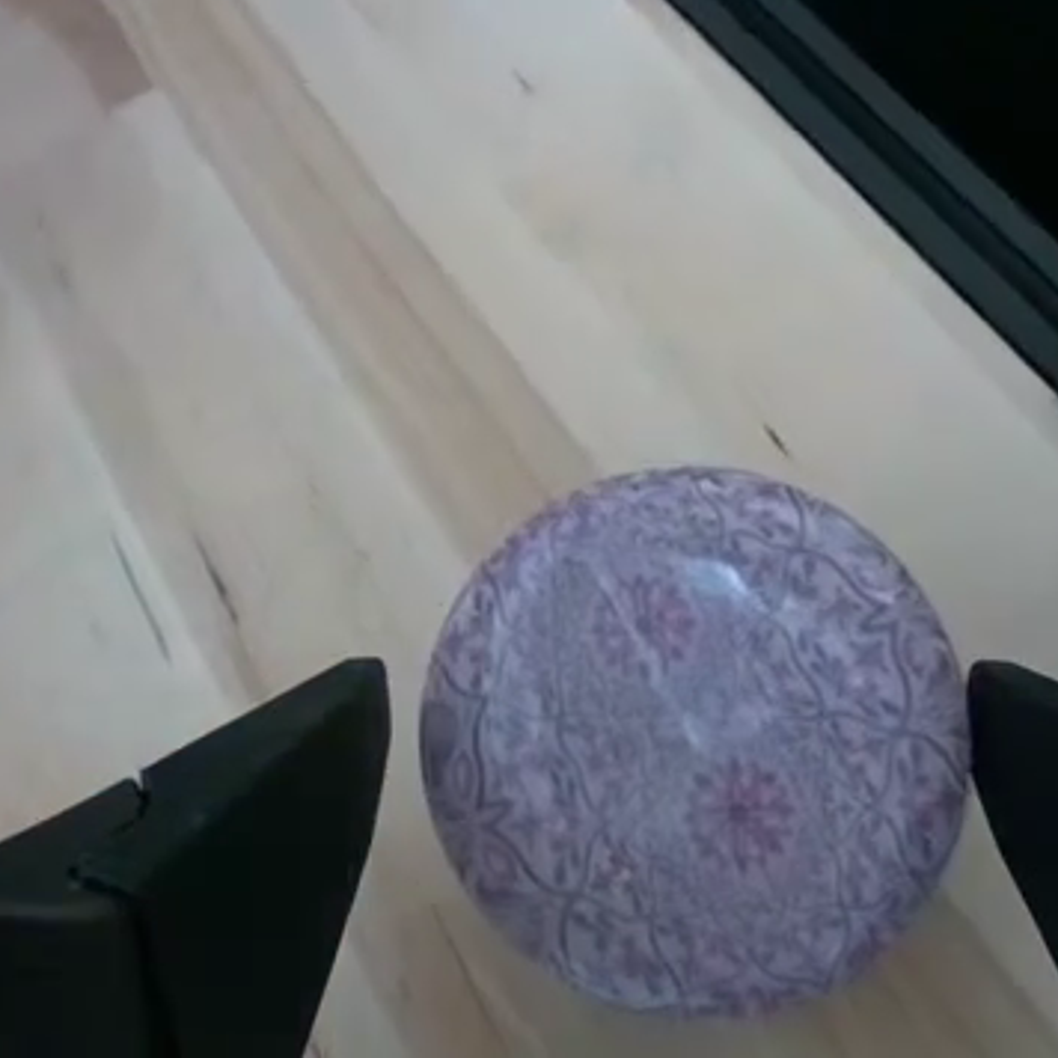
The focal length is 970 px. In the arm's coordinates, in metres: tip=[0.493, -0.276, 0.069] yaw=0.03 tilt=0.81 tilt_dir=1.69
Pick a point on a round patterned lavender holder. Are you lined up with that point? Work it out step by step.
Round patterned lavender holder: at (690, 732)
Where the gripper would land if lowered vertically: (682, 700)
Offset right in the image ≈ 0.001 m
Offset up in the image ≈ -0.005 m
Image right, in the arm's axes = (cos(yaw), sin(yaw)) = (cos(0.03), sin(0.03)) = (1.000, 0.030)
Image up, in the arm's axes = (-sin(yaw), cos(yaw)) = (-0.030, 1.000)
Move = offset right × image right + offset up × image up = 0.001 × (1.000, 0.030) + (-0.005) × (-0.030, 1.000) = (0.001, -0.005) m
Goal = tip + move = (0.493, -0.276) + (0.001, -0.005) = (0.494, -0.281) m
Length of the move = √(0.001² + (-0.005)²) = 0.005 m
Lined up (within 0.02 m)? 0.005 < 0.02, so yes
